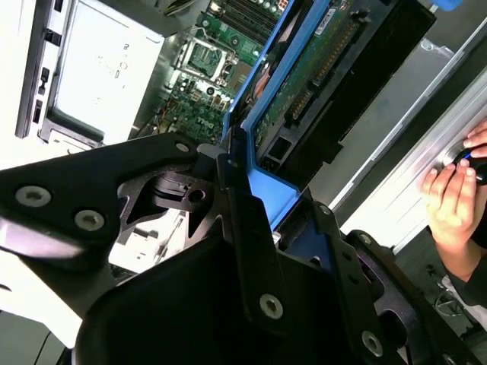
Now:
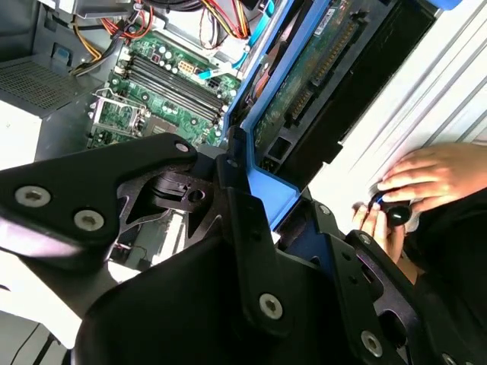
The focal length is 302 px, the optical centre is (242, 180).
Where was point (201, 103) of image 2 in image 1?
hidden
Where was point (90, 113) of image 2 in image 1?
[180, 55]
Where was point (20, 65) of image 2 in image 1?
out of view
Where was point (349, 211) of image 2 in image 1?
[428, 172]
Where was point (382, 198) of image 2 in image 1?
[470, 155]
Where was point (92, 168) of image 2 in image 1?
on the gripper
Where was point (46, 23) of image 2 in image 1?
out of view
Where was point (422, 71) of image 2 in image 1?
out of view
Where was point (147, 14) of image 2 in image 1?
out of view
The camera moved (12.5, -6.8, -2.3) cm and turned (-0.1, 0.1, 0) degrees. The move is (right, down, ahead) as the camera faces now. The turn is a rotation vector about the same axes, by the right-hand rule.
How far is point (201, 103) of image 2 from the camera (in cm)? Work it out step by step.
Match in image 1: hidden, so can't triangulate
Estimated depth ~ 41.5 cm
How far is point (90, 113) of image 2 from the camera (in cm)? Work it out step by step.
Match in image 1: (180, 55)
Lens distortion: small
Without the rotation = (180, 55) rotated by (0.1, -0.1, 0) degrees = (179, 54)
Shift in x = 179 - 90 = 89 px
Pixels from centre = 179 - 242 = -63 px
Depth = (focal length * move right - pixels from centre * move ahead) / shift = (302 * 12.5 - (-63) * (-2.3)) / 89 = (3775 - 144.9) / 89 = 3630.1 / 89 = 40.8 cm
